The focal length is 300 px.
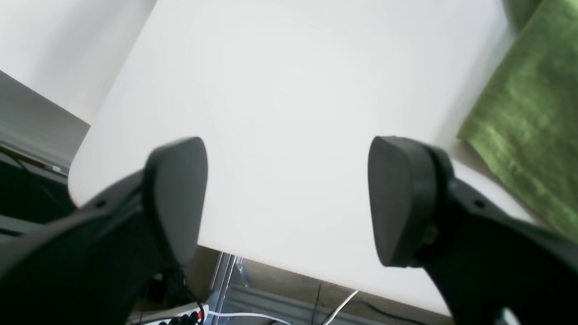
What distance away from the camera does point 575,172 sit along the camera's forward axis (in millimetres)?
181

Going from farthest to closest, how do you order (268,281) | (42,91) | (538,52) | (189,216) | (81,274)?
(268,281)
(42,91)
(538,52)
(189,216)
(81,274)

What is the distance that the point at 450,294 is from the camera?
76 mm

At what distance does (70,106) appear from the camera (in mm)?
523

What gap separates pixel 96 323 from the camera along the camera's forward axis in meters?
0.067

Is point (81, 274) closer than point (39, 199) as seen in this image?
Yes

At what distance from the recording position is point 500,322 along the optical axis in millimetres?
63

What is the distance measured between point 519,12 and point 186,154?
291 millimetres

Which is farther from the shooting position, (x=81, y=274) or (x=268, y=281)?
(x=268, y=281)

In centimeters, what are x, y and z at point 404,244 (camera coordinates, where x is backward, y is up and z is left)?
(-8.1, -2.2, -3.2)

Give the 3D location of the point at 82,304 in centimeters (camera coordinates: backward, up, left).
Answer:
(-6.3, -3.0, 4.3)

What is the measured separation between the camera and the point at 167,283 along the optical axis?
1075 millimetres

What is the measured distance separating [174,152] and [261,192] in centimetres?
16.2

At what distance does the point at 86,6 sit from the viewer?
50.4 centimetres

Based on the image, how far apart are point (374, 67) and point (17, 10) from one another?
503 mm

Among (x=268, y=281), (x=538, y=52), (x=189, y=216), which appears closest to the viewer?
(x=189, y=216)

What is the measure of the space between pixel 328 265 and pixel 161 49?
29.2 cm

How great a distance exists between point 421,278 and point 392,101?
0.445ft

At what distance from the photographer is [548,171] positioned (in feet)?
0.615

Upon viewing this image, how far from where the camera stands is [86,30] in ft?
1.688

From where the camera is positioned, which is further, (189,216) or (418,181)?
(189,216)

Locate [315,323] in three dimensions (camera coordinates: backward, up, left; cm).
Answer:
(-90.2, -49.2, -8.1)

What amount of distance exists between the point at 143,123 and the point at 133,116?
0.053ft
